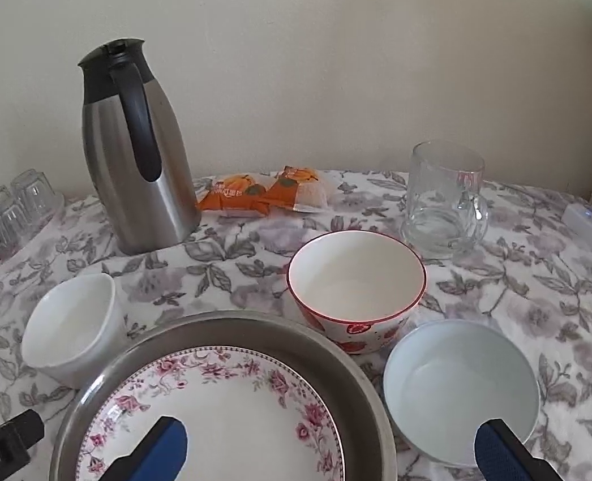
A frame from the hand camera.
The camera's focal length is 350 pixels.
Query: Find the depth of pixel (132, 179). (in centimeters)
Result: Approximately 37.5 cm
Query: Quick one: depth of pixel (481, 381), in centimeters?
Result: Approximately 21.9 cm
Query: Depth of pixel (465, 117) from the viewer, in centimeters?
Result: Approximately 51.7 cm
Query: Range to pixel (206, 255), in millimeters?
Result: Approximately 397 mm
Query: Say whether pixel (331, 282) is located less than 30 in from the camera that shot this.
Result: Yes
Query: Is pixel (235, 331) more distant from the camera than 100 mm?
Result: Yes
